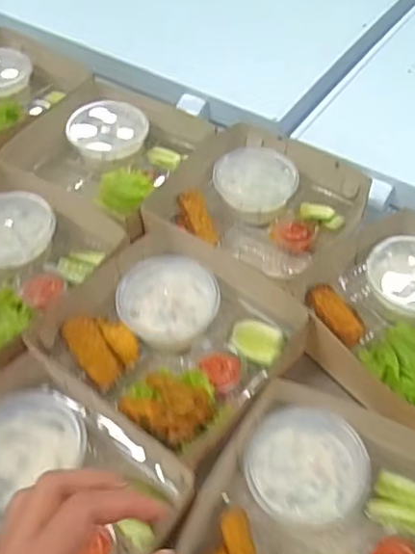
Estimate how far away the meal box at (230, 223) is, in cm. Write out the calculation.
Edges: (178, 166), (344, 235)
True span ≈ 22.0 cm
Span in the image = √((344 - 178)² + (235 - 166)²) = 180 px
Focal length ≈ 580 px
Depth = focal length · true span / span in the image = 580 · 22.0 / 180 = 70.9 cm
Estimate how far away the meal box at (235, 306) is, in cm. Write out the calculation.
Edges: (243, 262), (102, 416)
True span ≈ 21.4 cm
Span in the image = √((243 - 102)² + (416 - 262)²) = 209 px
Depth = focal length · true span / span in the image = 580 · 21.4 / 209 = 59.4 cm
